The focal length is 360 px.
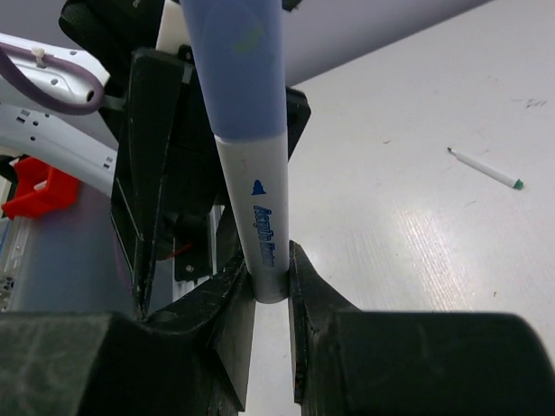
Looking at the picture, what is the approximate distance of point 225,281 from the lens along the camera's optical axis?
10.2 centimetres

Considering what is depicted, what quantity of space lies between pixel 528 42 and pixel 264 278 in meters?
0.672

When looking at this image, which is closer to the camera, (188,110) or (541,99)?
(188,110)

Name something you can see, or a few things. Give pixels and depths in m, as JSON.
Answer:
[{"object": "thin white pen", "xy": [483, 168], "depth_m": 0.495}]

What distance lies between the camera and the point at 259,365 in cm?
49.4

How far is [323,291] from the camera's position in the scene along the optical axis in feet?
0.308

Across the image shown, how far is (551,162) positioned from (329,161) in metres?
0.315

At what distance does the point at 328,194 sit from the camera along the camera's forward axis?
1.898ft

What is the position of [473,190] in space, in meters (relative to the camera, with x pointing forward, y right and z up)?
(0.488, 0.274, 0.024)

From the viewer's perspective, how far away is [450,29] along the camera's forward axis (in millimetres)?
639

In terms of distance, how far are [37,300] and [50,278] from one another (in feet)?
0.156

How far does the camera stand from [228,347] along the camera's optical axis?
0.075 metres

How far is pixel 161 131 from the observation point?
0.538 feet

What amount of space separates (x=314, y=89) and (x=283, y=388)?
53.4cm

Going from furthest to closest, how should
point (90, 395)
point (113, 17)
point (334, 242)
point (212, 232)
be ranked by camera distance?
point (212, 232) → point (334, 242) → point (113, 17) → point (90, 395)

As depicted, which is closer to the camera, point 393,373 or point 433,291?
point 393,373

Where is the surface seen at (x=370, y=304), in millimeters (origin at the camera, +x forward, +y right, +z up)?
(473, 125, -130)

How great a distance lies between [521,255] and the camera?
1.407ft
